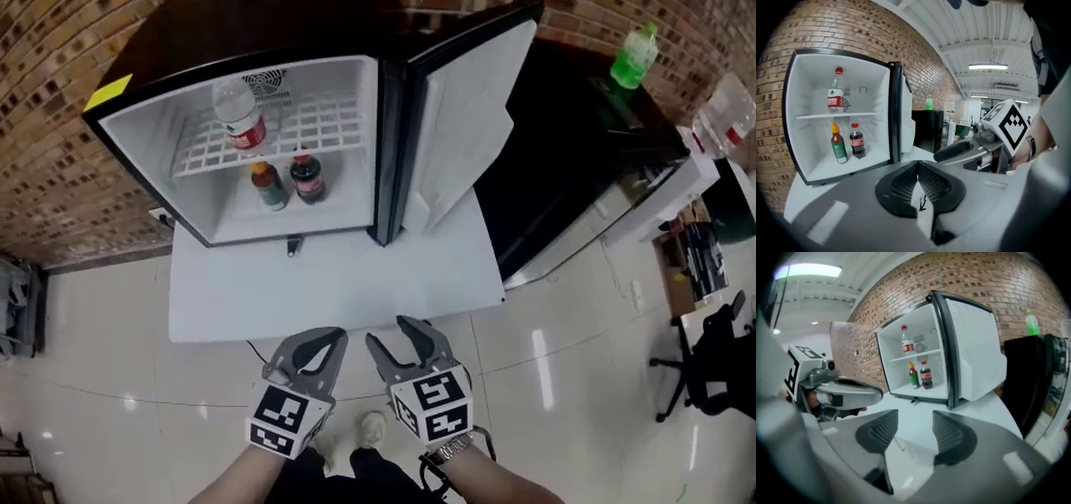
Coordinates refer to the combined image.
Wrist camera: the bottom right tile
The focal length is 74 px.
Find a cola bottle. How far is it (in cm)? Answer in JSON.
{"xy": [926, 375], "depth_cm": 39.6}
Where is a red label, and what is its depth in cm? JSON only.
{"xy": [908, 348], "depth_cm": 39.2}
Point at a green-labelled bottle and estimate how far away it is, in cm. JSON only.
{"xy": [914, 376], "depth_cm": 44.5}
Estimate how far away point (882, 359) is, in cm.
46.1
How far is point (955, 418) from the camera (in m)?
0.075
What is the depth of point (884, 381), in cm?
117.1
